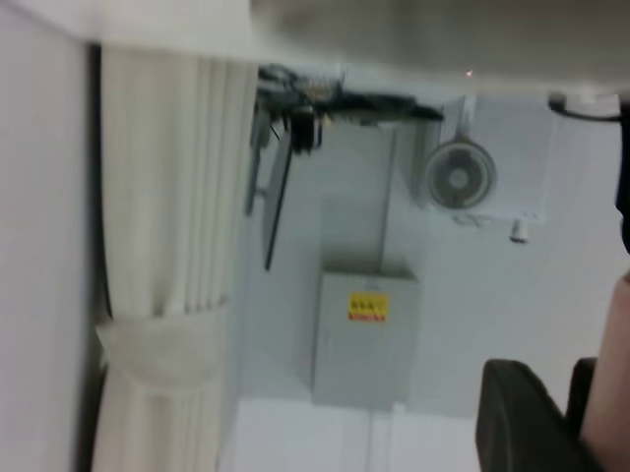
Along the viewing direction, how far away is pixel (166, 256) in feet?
2.8

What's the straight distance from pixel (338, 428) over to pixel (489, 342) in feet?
3.1

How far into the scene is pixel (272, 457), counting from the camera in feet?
11.1

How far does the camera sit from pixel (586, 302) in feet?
10.4

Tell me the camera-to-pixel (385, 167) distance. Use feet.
10.3

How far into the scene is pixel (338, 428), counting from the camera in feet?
11.0

